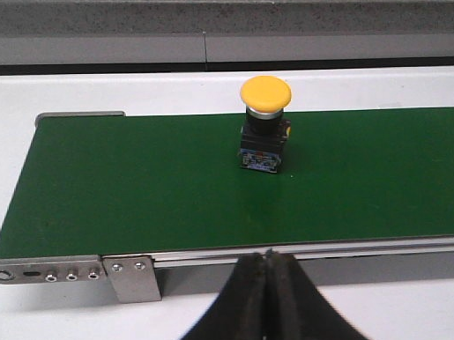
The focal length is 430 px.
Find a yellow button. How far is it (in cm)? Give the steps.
Location: (265, 93)
Edge pixels: (241, 94), (291, 94)
Span in pixels = 291 - 241 = 50 px
Physical span ≈ 3.7 cm
Distance = focal length · physical span / span in pixels = 430 · 3.7 / 50 = 31.8 cm
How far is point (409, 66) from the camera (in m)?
0.616
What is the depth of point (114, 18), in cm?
50.7
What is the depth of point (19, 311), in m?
0.351
